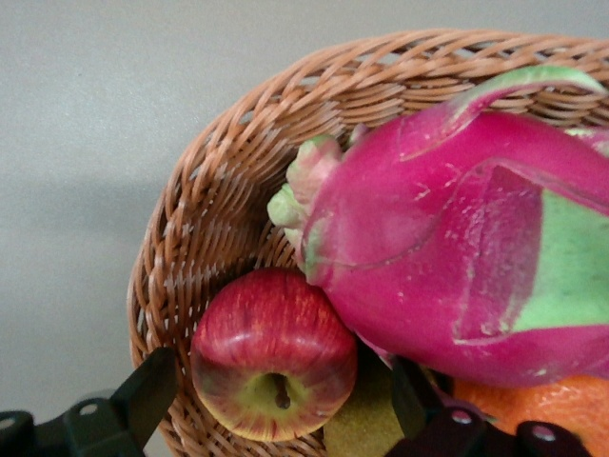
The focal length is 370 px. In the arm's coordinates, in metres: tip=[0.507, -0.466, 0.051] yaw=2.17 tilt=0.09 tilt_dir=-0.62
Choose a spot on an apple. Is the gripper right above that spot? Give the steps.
Apple: pixel (273, 353)
Going straight down, the gripper lands at: (284, 372)
Error right in the image ≈ 0.000 m
Error up in the image ≈ 0.018 m
Image right, in the arm's axes = (cos(yaw), sin(yaw)) = (cos(2.17), sin(2.17)) = (-0.564, 0.826)
Image up, in the arm's axes = (-sin(yaw), cos(yaw)) = (-0.826, -0.564)
Move = error right * image right + error up * image up = 0.000 * (-0.564, 0.826) + 0.018 * (-0.826, -0.564) = (-0.015, -0.010) m
Goal = tip + move = (0.507, -0.466) + (-0.015, -0.010) = (0.492, -0.476) m
Distance to move = sqrt((-0.015)^2 + (-0.010)^2) = 0.018 m
Lined up (within 0.02 m)? 0.018 < 0.02, so yes
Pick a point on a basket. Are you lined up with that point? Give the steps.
Basket: pixel (205, 219)
Going straight down, the gripper lands at: (284, 372)
Error right in the image ≈ -0.034 m
Error up in the image ≈ 0.068 m
Image right, in the arm's axes = (cos(yaw), sin(yaw)) = (cos(2.17), sin(2.17)) = (-0.564, 0.826)
Image up, in the arm's axes = (-sin(yaw), cos(yaw)) = (-0.826, -0.564)
Move = error right * image right + error up * image up = -0.034 * (-0.564, 0.826) + 0.068 * (-0.826, -0.564) = (-0.037, -0.066) m
Goal = tip + move = (0.507, -0.466) + (-0.037, -0.066) = (0.470, -0.532) m
Distance to move = sqrt((-0.037)^2 + (-0.066)^2) = 0.076 m
Lined up (within 0.02 m)? 0.076 >= 0.02, so no
